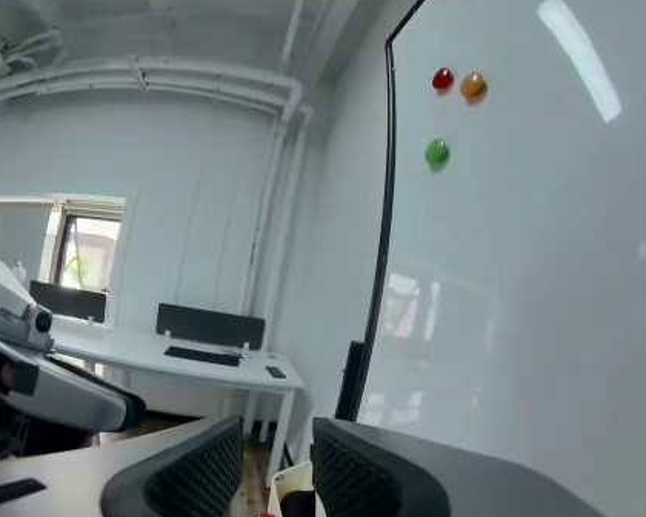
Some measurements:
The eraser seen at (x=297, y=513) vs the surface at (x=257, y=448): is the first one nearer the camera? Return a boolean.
true
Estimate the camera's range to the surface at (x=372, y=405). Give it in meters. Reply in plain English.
0.246 m.
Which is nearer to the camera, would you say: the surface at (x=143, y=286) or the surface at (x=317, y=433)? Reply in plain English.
The surface at (x=317, y=433) is in front.
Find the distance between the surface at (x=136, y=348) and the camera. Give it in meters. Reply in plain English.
Close to 1.015 m.
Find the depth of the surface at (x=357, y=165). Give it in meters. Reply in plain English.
Its depth is about 1.385 m.
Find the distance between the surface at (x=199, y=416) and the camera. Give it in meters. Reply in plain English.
I'd estimate 1.423 m.
